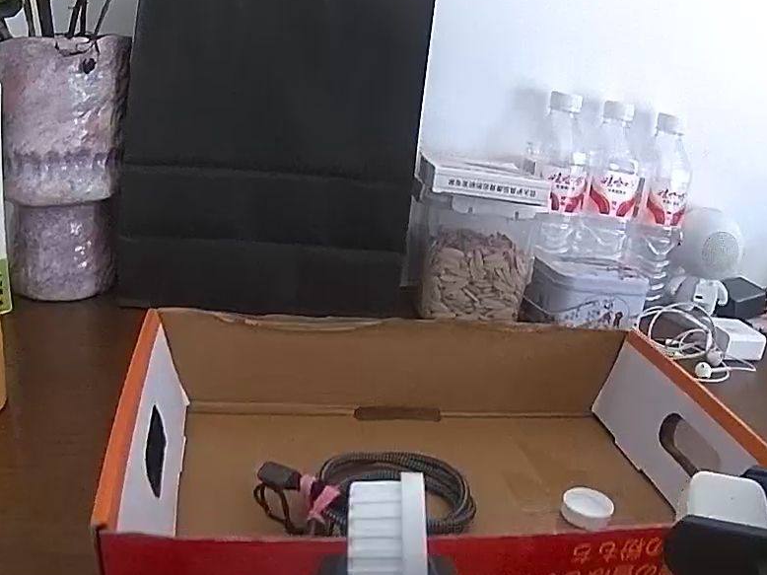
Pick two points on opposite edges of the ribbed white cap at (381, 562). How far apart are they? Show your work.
True size ≈ 1.6 cm
Opposite edges: (347, 564), (428, 561)
Apparent size = √((428 − 347)² + (564 − 561)²) = 81 px
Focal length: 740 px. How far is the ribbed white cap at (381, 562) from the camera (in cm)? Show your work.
Depth = focal length × true size ÷ apparent size = 740 × 1.6 ÷ 81 = 14.6 cm
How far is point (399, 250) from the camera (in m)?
0.643
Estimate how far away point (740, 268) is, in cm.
83.2
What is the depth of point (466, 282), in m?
0.661
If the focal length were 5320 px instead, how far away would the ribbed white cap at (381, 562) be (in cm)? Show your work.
Depth = focal length × true size ÷ apparent size = 5320 × 1.6 ÷ 81 = 105.1 cm
